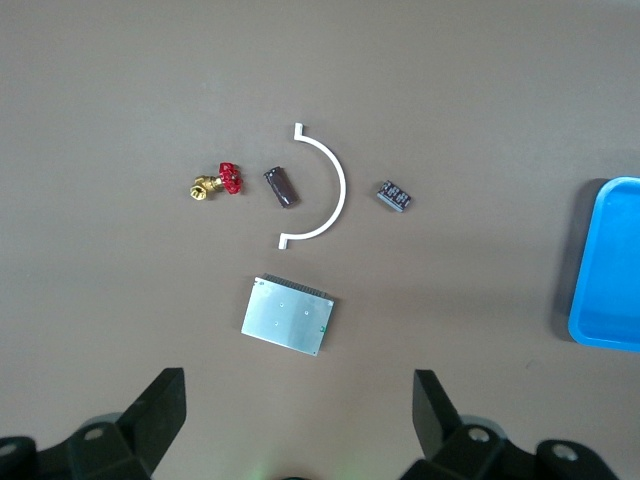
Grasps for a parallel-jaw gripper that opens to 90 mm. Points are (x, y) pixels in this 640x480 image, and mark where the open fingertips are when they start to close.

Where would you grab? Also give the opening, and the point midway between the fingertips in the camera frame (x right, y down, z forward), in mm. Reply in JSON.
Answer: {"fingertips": [[223, 158], [238, 197]], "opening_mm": 66, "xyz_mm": [-146, -104, 617]}

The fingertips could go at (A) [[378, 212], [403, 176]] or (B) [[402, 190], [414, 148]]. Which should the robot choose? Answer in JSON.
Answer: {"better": "A", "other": "finger_hits_object"}

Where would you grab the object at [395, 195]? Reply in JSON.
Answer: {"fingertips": [[383, 209], [402, 183]]}

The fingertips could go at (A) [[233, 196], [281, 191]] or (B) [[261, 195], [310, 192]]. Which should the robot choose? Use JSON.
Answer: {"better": "B", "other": "finger_hits_object"}

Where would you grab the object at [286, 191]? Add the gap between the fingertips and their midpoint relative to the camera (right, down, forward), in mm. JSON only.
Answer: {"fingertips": [[270, 193], [295, 180]], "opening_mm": 45, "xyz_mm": [-65, -91, 624]}

